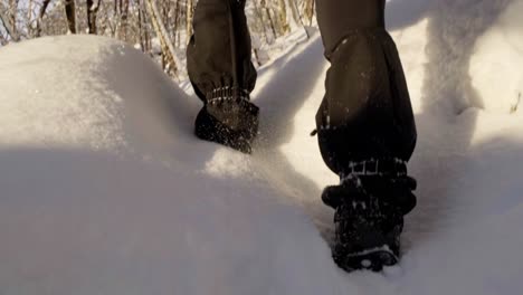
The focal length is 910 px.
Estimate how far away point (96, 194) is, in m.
1.24
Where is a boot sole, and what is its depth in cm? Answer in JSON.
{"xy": [365, 259], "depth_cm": 135.1}
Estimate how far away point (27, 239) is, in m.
1.14
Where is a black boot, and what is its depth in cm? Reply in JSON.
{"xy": [370, 213], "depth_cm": 136.0}
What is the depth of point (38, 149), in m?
1.28
